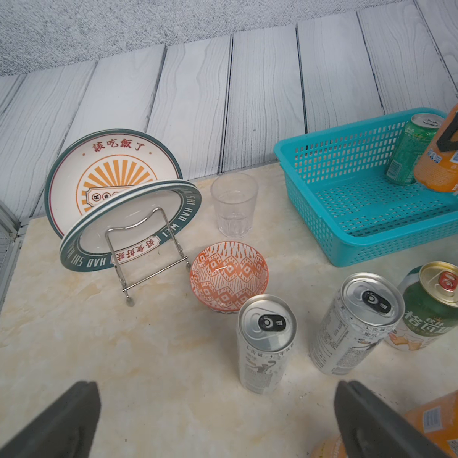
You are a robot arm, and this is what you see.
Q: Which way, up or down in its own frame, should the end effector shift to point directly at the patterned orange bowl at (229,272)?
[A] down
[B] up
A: [A]
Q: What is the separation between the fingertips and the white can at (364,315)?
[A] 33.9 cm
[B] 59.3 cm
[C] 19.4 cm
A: [C]
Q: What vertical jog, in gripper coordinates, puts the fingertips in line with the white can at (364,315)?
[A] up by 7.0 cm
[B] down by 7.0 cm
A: [B]
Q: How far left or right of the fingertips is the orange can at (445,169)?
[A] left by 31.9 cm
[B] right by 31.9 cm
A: [B]
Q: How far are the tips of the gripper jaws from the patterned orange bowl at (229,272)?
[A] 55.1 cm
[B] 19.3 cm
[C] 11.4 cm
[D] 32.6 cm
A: [D]
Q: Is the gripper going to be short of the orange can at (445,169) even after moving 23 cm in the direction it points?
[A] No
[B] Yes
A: [B]
